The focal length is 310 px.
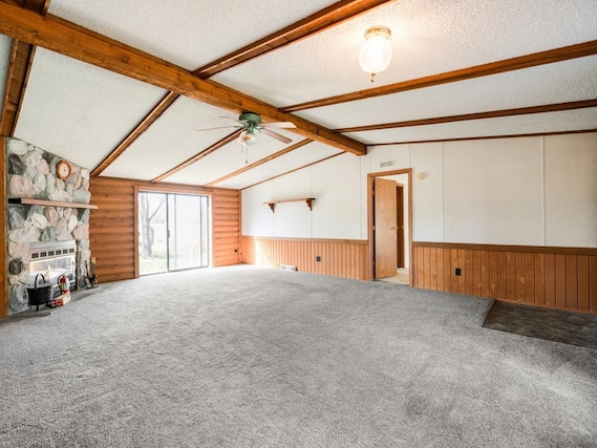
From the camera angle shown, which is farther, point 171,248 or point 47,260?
point 171,248

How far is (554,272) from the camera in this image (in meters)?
4.61

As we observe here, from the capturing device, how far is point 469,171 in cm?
522

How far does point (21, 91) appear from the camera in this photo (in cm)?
302

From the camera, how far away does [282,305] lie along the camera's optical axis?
4463mm

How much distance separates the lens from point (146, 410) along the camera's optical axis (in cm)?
197

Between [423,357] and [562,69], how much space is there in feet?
8.82

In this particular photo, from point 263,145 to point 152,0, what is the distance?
367 cm

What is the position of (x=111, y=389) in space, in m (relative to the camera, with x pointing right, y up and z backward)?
(-1.36, -1.20, -2.21)

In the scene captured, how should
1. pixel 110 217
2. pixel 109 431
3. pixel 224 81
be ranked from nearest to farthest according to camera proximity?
pixel 109 431, pixel 224 81, pixel 110 217

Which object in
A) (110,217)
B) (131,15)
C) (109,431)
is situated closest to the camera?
(109,431)

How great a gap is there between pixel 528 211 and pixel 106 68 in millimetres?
5584

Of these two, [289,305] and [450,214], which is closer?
[289,305]

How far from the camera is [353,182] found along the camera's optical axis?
6651 mm

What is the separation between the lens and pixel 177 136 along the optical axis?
4699 mm

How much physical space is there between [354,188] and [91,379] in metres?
5.46

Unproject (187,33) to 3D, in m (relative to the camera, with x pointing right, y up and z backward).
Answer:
(-0.85, 1.46, -2.35)

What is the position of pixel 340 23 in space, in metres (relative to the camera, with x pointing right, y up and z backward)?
(0.29, 1.40, -2.20)

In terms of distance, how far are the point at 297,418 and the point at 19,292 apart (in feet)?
14.4

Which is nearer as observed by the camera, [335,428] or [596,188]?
[335,428]

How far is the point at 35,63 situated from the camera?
2.60 meters

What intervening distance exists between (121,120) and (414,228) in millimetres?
4964

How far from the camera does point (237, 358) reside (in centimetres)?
274
